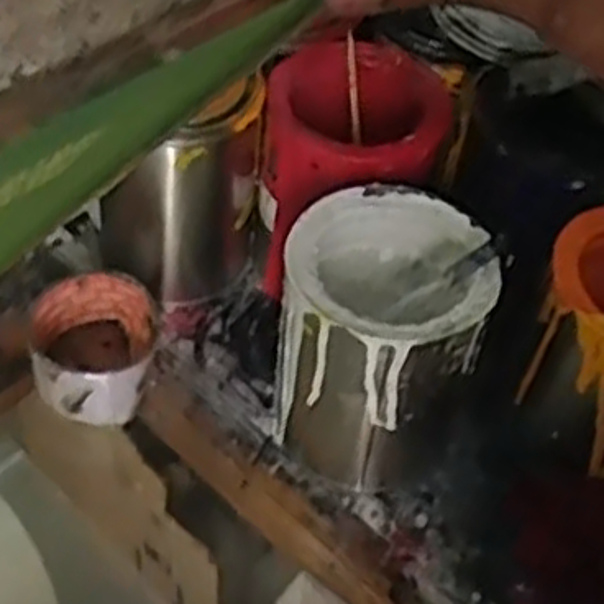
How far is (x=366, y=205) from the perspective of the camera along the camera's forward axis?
1.941ft

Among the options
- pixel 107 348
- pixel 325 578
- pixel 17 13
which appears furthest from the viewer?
pixel 107 348

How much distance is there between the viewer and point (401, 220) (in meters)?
0.59

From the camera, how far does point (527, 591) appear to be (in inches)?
23.40

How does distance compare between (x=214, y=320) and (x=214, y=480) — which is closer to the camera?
(x=214, y=480)

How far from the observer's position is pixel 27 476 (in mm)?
607

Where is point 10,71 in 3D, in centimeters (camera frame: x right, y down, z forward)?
(-4.8, -3.8, 17.7)

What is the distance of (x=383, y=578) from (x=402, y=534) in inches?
1.22

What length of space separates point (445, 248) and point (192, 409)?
0.18 m

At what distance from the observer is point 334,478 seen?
24.70 inches

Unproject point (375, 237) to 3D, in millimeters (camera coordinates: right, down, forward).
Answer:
(41, -36, 606)

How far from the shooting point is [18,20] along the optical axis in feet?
0.59

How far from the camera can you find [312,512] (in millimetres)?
613

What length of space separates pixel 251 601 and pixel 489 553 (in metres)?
0.23

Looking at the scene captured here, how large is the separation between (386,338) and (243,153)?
0.649 feet

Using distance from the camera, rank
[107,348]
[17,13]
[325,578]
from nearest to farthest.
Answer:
[17,13] → [325,578] → [107,348]

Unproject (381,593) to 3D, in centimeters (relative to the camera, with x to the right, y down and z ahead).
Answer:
(4.4, 16.0, 58.5)

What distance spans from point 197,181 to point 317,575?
0.24 metres

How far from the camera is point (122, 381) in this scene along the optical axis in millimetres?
612

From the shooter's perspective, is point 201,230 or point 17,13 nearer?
point 17,13

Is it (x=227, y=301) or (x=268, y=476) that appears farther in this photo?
(x=227, y=301)

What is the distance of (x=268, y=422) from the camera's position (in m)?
0.65

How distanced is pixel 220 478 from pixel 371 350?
0.502ft
